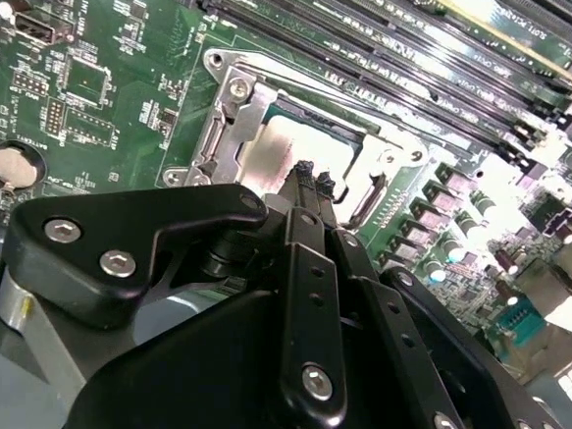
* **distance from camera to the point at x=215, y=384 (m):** 0.062
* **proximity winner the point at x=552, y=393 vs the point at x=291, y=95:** point at x=291, y=95
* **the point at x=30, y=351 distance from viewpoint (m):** 0.075
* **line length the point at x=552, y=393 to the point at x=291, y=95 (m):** 0.194
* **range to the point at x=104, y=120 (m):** 0.163
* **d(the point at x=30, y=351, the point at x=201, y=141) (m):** 0.106
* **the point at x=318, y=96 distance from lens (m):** 0.157
